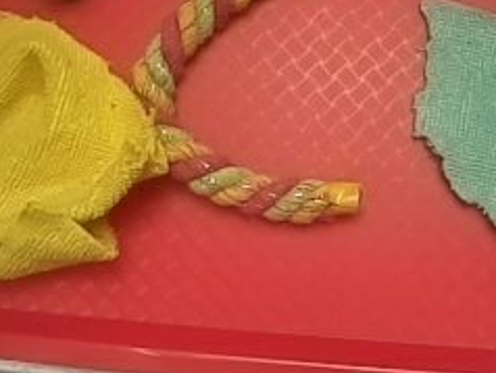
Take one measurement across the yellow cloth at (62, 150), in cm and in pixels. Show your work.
Real span ≈ 9.2 cm
Opposite edges: (35, 272), (85, 48)
Apparent span = √((85 − 35)² + (272 − 48)²) = 230 px
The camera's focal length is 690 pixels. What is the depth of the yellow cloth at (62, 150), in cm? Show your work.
Depth = focal length × real span ÷ apparent span = 690 × 9.2 ÷ 230 = 27.6 cm
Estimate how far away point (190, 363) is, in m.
0.275
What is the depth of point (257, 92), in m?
0.294
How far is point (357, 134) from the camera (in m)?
0.292
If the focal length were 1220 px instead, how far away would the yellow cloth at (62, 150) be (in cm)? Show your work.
Depth = focal length × real span ÷ apparent span = 1220 × 9.2 ÷ 230 = 48.8 cm
